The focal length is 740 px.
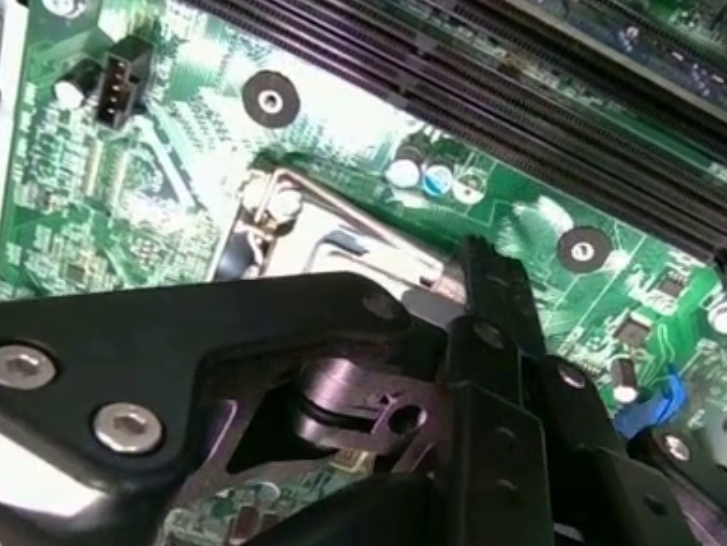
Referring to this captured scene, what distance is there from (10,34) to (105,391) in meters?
0.126

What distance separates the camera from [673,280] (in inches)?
6.52

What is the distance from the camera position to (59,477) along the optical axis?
0.066 meters

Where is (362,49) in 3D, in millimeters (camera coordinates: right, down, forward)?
(0, -42, 145)

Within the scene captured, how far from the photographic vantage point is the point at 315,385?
4.33 inches

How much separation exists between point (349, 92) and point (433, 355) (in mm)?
64

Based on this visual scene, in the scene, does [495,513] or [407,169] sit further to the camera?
[407,169]

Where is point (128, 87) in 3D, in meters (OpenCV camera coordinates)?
(-0.046, -0.036, 0.155)

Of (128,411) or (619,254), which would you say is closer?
(128,411)

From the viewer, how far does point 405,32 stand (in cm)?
14.3

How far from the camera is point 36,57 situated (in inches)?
6.43

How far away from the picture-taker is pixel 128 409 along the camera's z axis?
2.89 inches

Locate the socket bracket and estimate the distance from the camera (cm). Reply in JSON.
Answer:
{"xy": [328, 227], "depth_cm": 16.8}

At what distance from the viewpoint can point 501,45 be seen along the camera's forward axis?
0.476 ft

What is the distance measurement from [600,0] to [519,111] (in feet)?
0.082

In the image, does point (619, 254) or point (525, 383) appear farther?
point (619, 254)

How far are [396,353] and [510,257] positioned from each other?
0.052m

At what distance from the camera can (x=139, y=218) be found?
0.593 feet
